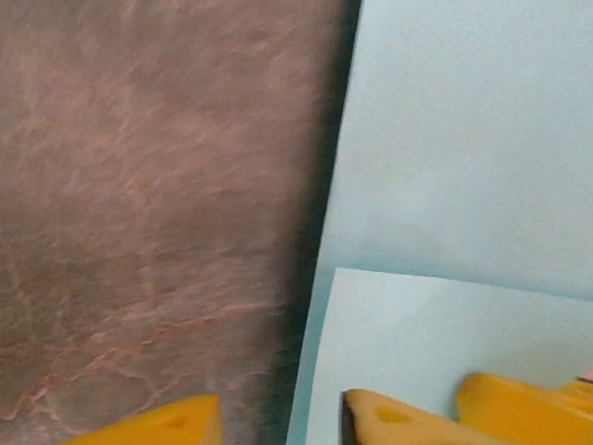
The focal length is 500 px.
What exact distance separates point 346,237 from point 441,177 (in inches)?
1.24

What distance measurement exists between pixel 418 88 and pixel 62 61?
9.2 centimetres

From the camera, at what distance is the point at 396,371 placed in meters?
0.14

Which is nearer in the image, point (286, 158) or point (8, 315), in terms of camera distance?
point (8, 315)

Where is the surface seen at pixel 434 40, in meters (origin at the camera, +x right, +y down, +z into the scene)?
(0.038, -0.050, 0.140)

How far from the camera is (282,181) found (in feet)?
0.45

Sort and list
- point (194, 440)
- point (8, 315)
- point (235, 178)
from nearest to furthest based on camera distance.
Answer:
point (194, 440) → point (8, 315) → point (235, 178)

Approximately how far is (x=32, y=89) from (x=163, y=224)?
0.04 meters

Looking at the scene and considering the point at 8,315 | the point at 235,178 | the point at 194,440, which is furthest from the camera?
the point at 235,178

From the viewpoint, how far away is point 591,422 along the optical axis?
0.387ft

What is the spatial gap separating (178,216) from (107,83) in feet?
0.11

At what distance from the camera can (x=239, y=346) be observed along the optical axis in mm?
137

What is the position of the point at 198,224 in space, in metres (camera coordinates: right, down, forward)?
(-0.024, 0.000, 0.120)

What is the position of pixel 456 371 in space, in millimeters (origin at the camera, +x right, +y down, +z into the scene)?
(45, 42, 141)

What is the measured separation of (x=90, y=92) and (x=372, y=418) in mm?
78

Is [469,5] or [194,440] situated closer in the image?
[194,440]

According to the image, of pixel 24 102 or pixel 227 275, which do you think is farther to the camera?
pixel 227 275

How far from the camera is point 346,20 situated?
0.480ft

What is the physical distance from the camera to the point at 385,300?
139mm

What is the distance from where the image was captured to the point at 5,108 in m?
0.09

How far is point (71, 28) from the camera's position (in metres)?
0.09

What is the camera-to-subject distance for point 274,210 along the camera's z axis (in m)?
0.14
